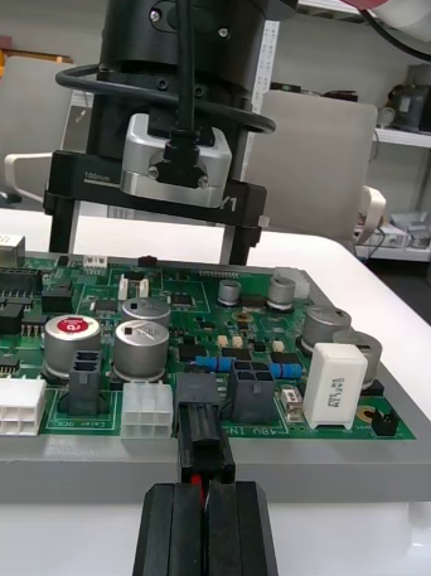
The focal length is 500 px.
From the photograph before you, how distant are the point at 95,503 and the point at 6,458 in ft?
0.092

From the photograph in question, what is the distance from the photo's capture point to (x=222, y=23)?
9.34 inches

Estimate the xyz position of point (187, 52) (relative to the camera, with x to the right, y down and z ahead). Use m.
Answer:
(-0.010, -0.082, 0.169)

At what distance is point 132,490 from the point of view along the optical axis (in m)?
0.140

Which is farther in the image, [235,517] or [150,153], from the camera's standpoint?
[150,153]

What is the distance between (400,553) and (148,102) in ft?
0.687

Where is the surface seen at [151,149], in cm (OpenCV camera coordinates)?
(-2.4, -5.2, 18.4)

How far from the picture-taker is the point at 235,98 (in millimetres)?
257

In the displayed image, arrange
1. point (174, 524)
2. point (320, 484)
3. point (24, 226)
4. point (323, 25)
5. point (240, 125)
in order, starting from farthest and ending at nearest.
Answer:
point (323, 25) > point (24, 226) > point (240, 125) > point (320, 484) > point (174, 524)

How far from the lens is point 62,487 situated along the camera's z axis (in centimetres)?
13.7

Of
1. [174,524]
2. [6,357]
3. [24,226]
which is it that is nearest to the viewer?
[174,524]

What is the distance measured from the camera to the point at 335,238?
5.902 ft

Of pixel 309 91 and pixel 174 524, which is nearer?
pixel 174 524

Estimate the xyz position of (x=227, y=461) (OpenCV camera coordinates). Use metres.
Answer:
(0.003, 0.041, 0.117)

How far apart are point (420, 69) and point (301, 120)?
148.0 cm

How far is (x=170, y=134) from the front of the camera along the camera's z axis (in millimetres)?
192

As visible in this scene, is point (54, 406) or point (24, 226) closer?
point (54, 406)

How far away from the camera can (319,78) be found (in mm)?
2839

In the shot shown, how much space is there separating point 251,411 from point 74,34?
2845mm

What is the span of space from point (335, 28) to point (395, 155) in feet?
2.695

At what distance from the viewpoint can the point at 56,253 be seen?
0.895 feet

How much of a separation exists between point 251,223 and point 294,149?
1.601 m

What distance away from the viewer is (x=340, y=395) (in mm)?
155
